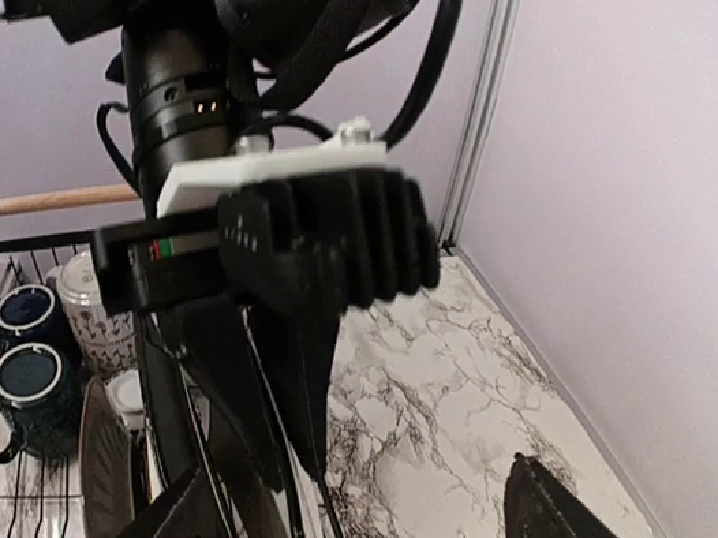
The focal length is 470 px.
> the depth at the spot at pixel (627, 357), in cm? Round it. Just the number.
48
> In the actual world, the spot at pixel (683, 316) is how far from the spot at pixel (150, 258), in cm? Round it. Just the number.
49
> Is the spot at pixel (150, 258) set back farther from the camera than the spot at pixel (595, 348)? True or false?
false
> Quick one: depth of the spot at pixel (683, 316), in cm? Round it. Just the number.
41
> Which is closer to where the photo was taken from, the spot at pixel (664, 93) or the spot at pixel (205, 126)?
spot at pixel (205, 126)
> Work out how far the spot at pixel (403, 41) is from the camera's viewpoint. Use cm. Round it. Just the number.
61
